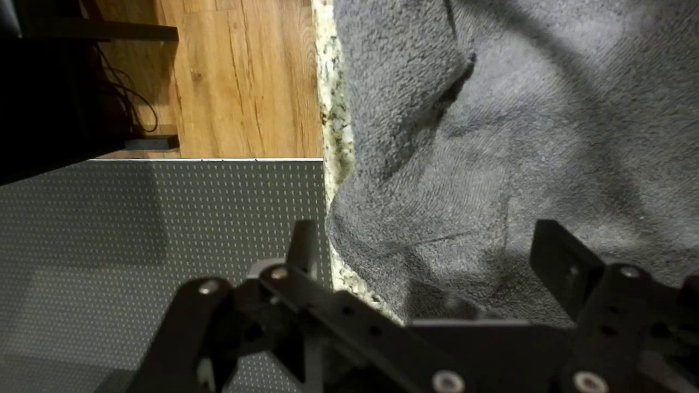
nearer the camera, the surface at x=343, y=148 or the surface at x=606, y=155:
The surface at x=606, y=155
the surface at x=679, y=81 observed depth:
21.1 centimeters
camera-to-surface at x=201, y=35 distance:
115.3 centimeters
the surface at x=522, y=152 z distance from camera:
24.1 centimeters
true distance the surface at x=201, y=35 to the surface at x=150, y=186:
54.3 centimeters
